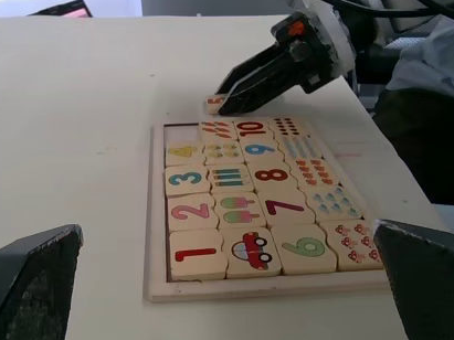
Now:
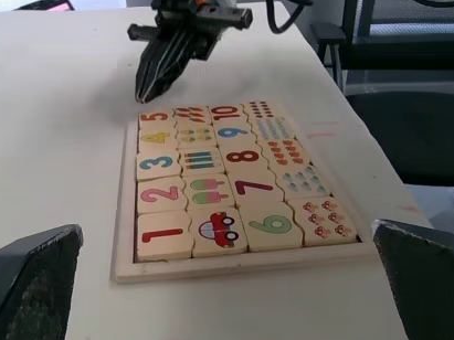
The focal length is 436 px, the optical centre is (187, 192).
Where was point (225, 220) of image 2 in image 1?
[258, 240]
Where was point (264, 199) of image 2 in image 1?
[296, 220]
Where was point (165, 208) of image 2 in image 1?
[196, 226]
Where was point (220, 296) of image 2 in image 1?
[255, 319]
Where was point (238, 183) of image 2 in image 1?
[268, 203]
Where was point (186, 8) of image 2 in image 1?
moved
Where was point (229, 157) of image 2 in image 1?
[257, 175]
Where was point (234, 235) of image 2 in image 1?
[268, 257]
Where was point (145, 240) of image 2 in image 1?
[178, 258]
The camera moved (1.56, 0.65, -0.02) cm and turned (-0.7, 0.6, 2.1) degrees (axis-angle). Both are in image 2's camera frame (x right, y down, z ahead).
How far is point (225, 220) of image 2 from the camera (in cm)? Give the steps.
Match in image 1: (258, 240)
Lens distortion: small
Corrected for the turn = (258, 240) rotated by (0.7, -0.6, -2.1) degrees = (255, 232)
Disparity in x = 255 - 225 = 30 px
Pixels from centre = 255 - 187 = 68 px
Depth = (focal length * move right - pixels from centre * move ahead) / disparity = (436 * 1.56 - 68 * (-0.02)) / 30 = (680.16 - (-1.36)) / 30 = 681.52 / 30 = 22.7 cm
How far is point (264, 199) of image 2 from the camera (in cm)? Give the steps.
Match in image 1: (296, 220)
Lens distortion: small
Corrected for the turn = (296, 220) rotated by (0.7, -0.6, -2.1) degrees = (292, 211)
Disparity in x = 292 - 264 = 28 px
Pixels from centre = 292 - 187 = 105 px
Depth = (focal length * move right - pixels from centre * move ahead) / disparity = (436 * 1.56 - 105 * (-0.02)) / 28 = (680.16 - (-2.1)) / 28 = 682.26 / 28 = 24.4 cm
